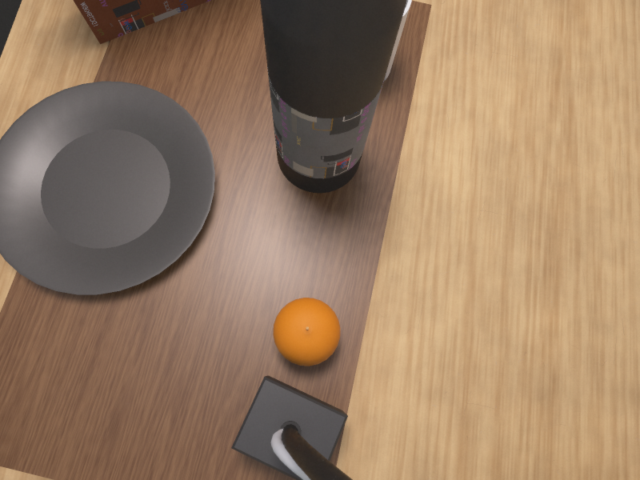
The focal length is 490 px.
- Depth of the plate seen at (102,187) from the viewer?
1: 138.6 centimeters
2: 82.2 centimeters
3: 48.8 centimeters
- 3
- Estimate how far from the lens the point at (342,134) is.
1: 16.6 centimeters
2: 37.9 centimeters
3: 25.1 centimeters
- 2
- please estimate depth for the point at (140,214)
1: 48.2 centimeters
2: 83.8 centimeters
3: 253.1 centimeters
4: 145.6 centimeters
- 1
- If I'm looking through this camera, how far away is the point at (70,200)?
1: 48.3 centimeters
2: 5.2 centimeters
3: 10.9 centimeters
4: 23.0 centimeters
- 1
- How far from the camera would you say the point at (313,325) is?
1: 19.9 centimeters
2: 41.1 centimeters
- 2
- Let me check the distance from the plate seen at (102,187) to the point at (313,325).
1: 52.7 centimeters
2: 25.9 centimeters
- 2
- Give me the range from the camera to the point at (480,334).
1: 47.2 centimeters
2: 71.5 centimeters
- 1
